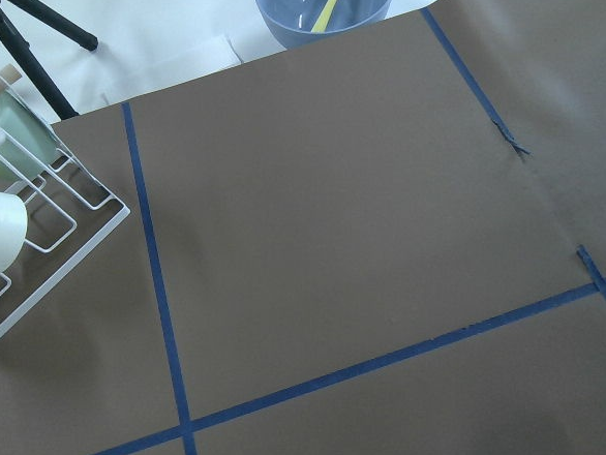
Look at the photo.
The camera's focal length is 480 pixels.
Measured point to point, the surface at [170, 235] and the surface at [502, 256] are 34 cm apart.
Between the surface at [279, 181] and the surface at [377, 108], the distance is 15 cm.
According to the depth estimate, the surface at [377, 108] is 56 cm from the camera.
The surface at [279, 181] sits 53 cm from the camera.
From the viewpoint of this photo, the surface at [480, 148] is 52 cm away.
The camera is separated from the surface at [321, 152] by 54 cm.
